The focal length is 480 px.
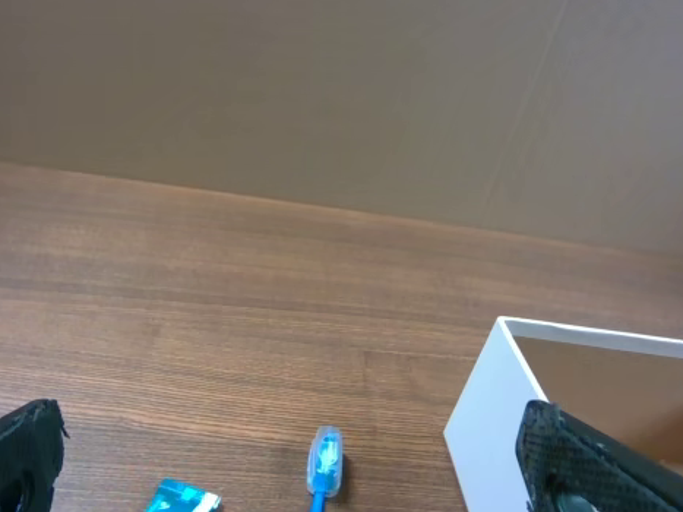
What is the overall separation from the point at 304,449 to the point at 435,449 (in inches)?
3.46

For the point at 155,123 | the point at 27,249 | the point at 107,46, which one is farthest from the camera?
the point at 155,123

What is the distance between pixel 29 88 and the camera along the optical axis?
51.7 cm

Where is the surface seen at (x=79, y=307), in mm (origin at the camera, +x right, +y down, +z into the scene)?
(-210, 42, 361)

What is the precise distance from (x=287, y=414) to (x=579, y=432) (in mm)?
259

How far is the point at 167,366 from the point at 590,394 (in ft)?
0.923

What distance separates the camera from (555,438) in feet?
0.285

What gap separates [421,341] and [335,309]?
80 mm

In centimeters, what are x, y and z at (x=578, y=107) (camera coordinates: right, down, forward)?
(28.0, -17.7, 59.5)

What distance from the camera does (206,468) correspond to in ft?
0.879

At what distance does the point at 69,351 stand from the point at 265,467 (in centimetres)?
16.5

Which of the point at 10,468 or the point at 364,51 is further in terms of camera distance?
the point at 364,51

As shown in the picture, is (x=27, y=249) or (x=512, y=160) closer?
(x=27, y=249)

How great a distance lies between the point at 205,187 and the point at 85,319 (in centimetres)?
28.5

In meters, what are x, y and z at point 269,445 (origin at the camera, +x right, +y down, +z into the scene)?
(-0.045, 0.118, 0.293)

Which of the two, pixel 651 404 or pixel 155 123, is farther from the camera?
pixel 155 123

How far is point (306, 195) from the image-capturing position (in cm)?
61.9

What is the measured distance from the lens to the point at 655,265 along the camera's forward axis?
26.47 inches

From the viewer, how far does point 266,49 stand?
52.4cm

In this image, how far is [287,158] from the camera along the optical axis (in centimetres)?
59.1

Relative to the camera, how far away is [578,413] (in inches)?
12.80

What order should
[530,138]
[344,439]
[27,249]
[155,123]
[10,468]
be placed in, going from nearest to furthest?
[10,468] → [344,439] → [27,249] → [155,123] → [530,138]

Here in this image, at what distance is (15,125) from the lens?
1.757ft
